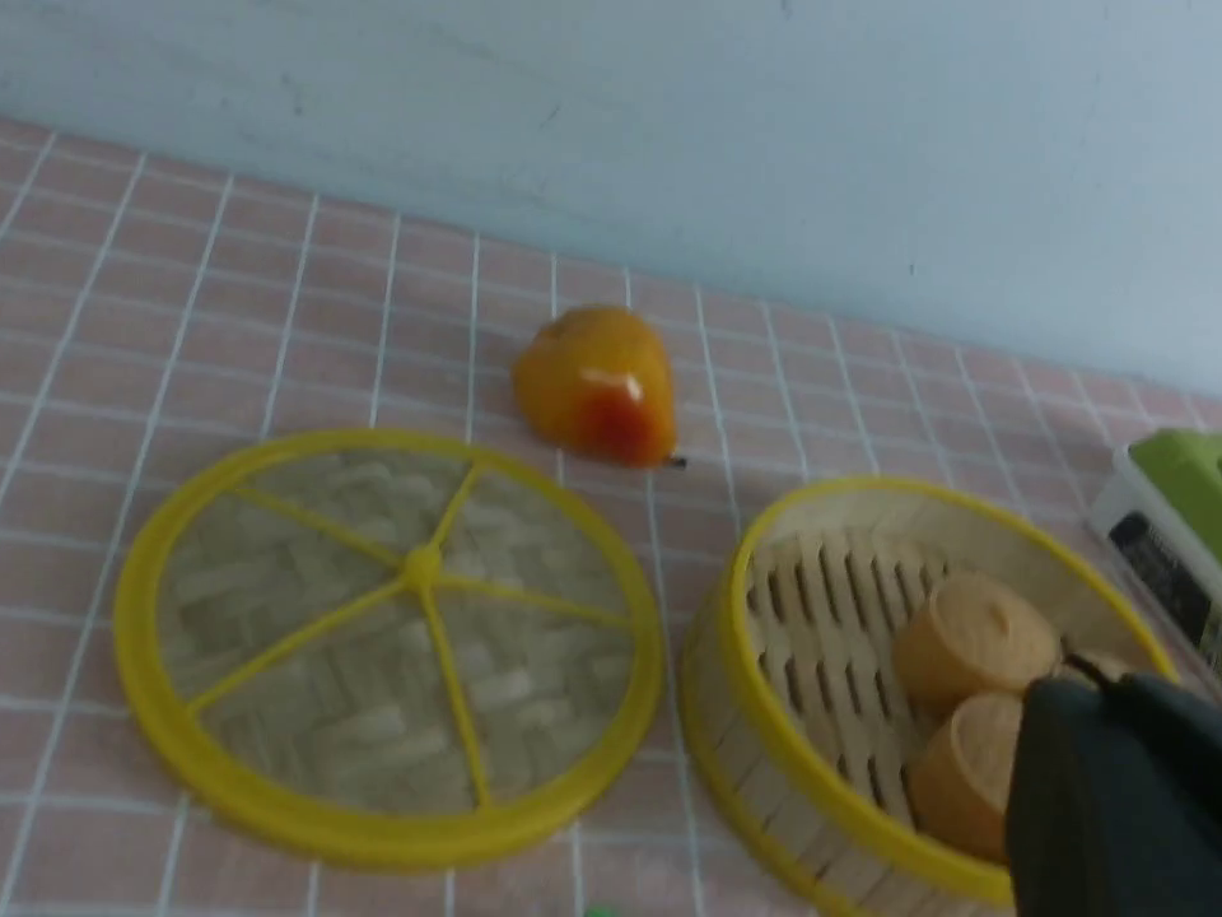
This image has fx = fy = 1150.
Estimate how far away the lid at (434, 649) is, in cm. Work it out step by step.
Physical span ≈ 21.9 cm
Edges: (119, 649), (662, 649)
Span in the image = 662 - 119 = 543 px
Depth = focal length × physical span / span in the image = 1150 × 21.9 / 543 = 46.4 cm
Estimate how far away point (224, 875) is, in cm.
39.9
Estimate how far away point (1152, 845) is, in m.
0.09
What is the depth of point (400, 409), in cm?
59.2
